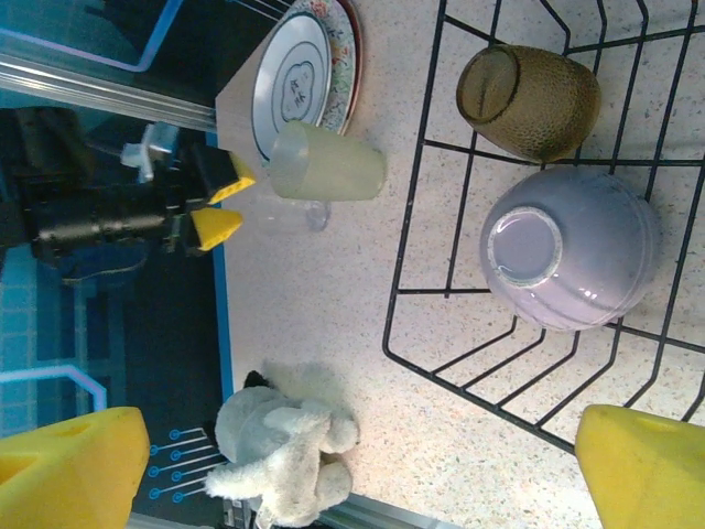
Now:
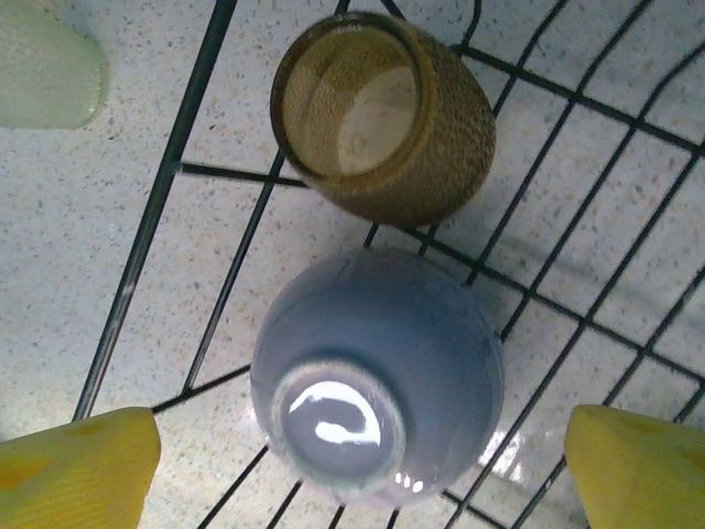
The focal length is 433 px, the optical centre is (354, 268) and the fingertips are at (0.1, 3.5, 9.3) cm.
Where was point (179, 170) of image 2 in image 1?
[423, 143]
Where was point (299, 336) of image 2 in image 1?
[499, 210]
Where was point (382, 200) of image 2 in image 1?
[517, 123]
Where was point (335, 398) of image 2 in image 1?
[519, 227]
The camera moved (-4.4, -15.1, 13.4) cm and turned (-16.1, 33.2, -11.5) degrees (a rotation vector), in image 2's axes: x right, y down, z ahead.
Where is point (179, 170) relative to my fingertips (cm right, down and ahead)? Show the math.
Same point in image 1: (423, 143)
Lens distortion: small
With the camera's turn undone = (423, 143) rotated by (16.1, -33.2, 11.5) degrees = (196, -30)
Disparity in y = -30 - 170 = -200 px
Pixels from centre = -30 - 268 = -298 px
Depth = (focal length * move down - pixels from centre * move ahead) / disparity = (433 * (-15.1) - (-298) * 13.4) / (-200) = (-6538.3 - (-3993.2)) / (-200) = -2545.1 / (-200) = 12.7 cm
Right of the camera = (x - centre x) * depth / focal length = (179 - 354) * 12.7 / 433 = -5.1 cm
Down from the camera = (y - centre y) * depth / focal length = (170 - 268) * 12.7 / 433 = -2.9 cm
Offset = (right, down, depth) - fingertips = (-5.1, -2.9, 12.7) - (0.1, 3.5, 9.3) = (-5.2, -6.4, 3.4) cm
Is that point where the fingertips would close? no
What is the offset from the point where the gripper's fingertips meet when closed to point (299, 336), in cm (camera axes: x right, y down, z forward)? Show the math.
Same point in image 1: (499, 210)
Lens distortion: small
With the camera's turn undone = (499, 210) rotated by (16.1, -33.2, 11.5) degrees = (264, 85)
Disparity in y = 85 - 336 = -251 px
Pixels from centre = 85 - 268 = -183 px
Depth = (focal length * move down - pixels from centre * move ahead) / disparity = (433 * (-15.1) - (-183) * 13.4) / (-251) = (-6538.3 - (-2452.2)) / (-251) = -4086.1 / (-251) = 16.3 cm
Right of the camera = (x - centre x) * depth / focal length = (299 - 354) * 16.3 / 433 = -2.1 cm
Down from the camera = (y - centre y) * depth / focal length = (336 - 268) * 16.3 / 433 = 2.6 cm
Offset = (right, down, depth) - fingertips = (-2.1, 2.6, 16.3) - (0.1, 3.5, 9.3) = (-2.2, -0.9, 7.0) cm
Is that point where the fingertips would close? no
